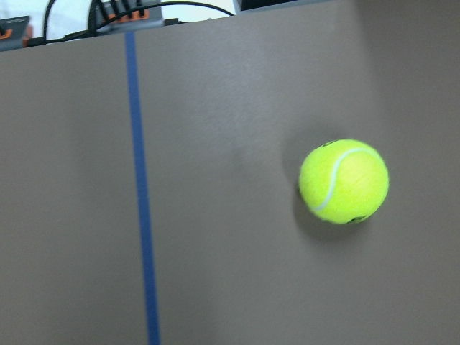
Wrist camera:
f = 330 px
- Does the tennis ball measure wider than 20cm across?
- no
- What's the distance from my viewpoint to the tennis ball, in centimeters?
- 24.9cm
